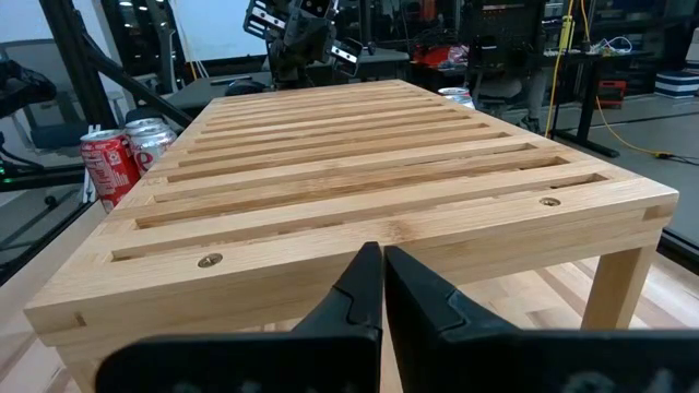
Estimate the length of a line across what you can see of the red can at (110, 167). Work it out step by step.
Actual size ≈ 5.9 cm
Edge pixels: (91, 175), (132, 160)
Size in the image = sqrt((132 - 91)^2 + (175 - 160)^2) = 44 px
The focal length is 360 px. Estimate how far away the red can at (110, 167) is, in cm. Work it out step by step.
Depth = focal length * actual size / size in the image = 360 * 5.9 / 44 = 48.3 cm
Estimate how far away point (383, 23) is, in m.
3.35
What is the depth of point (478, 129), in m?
0.26
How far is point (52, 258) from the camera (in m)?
0.44
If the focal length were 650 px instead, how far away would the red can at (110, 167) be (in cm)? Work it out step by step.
Depth = focal length * actual size / size in the image = 650 * 5.9 / 44 = 87.2 cm
